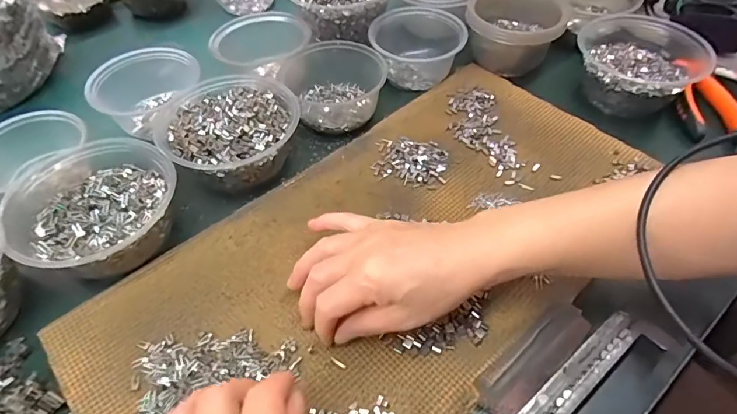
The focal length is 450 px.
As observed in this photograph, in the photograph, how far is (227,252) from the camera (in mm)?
400

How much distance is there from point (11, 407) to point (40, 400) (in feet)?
0.05

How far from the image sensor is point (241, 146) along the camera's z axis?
0.42 meters

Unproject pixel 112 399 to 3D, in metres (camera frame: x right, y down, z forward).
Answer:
(-0.182, 0.138, 0.320)

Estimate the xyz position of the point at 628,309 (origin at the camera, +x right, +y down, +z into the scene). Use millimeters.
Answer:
(209, 83, 362)

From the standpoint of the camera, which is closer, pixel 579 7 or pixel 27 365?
pixel 27 365

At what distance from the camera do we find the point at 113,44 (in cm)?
62.1

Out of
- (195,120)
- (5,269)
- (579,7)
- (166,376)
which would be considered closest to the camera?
(166,376)

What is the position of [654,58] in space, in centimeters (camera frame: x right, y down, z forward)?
(31.5, -16.3, 49.3)

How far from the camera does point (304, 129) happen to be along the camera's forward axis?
0.50 m

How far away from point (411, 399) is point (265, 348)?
0.11 metres

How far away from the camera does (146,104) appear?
53.1cm

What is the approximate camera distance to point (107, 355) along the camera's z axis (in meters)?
0.34

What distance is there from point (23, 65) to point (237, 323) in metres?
0.42

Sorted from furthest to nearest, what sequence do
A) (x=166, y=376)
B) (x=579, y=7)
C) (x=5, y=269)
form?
1. (x=579, y=7)
2. (x=5, y=269)
3. (x=166, y=376)

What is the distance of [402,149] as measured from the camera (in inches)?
18.36

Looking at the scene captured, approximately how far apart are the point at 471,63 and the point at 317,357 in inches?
16.13

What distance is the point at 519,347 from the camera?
33.7 centimetres

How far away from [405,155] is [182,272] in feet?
0.78

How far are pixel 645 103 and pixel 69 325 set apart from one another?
1.925 ft

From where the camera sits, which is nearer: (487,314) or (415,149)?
(487,314)

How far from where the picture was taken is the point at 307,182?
450mm
